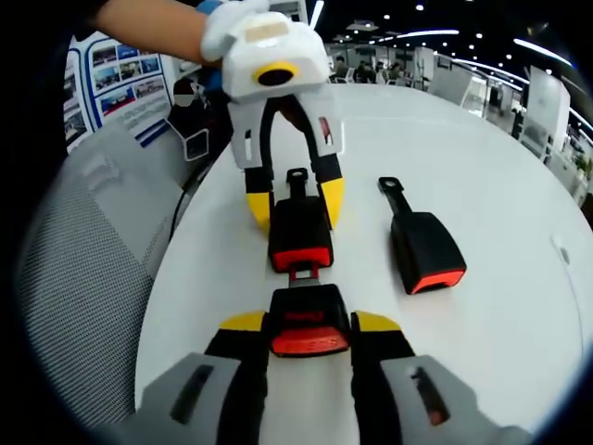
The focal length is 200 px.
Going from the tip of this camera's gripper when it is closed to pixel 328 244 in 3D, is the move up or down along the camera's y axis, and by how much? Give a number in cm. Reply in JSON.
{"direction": "up", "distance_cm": 4.9}

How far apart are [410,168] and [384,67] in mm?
5766

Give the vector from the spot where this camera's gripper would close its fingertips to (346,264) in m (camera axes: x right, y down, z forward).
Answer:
(0.032, -0.030, 0.036)

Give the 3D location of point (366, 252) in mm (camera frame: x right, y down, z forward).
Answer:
(55, 23, 167)

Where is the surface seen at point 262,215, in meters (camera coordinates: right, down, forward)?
(-0.038, -0.010, 0.176)

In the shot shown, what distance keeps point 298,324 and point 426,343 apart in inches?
3.81

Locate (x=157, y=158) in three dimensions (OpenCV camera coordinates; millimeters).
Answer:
(-1329, -622, 1322)

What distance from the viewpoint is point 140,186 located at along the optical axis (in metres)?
0.20

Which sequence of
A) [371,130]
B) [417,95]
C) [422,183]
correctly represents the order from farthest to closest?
[417,95] > [371,130] > [422,183]

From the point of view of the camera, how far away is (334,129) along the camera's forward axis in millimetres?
151

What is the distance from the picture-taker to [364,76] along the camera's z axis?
157.79 inches

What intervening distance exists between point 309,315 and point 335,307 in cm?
1.7

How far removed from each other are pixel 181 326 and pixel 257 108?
200 mm

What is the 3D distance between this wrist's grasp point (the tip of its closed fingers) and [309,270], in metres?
0.04

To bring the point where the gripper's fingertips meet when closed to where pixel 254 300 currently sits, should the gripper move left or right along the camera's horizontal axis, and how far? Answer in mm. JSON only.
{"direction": "left", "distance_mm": 44}

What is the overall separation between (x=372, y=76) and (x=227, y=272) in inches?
233.64

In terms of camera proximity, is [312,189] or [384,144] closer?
[312,189]

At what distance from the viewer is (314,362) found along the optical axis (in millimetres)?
110

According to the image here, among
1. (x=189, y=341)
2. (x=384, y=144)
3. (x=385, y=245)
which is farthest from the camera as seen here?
(x=384, y=144)

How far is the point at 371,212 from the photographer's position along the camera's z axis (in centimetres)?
20.0

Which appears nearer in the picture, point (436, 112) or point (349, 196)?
point (349, 196)

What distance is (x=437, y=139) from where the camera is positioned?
1.100ft

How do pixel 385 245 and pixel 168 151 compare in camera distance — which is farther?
pixel 168 151

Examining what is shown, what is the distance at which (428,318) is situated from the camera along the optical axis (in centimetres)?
11.6

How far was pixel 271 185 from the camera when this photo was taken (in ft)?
0.57

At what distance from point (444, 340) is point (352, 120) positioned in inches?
19.21

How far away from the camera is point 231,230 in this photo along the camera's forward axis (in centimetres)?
20.7
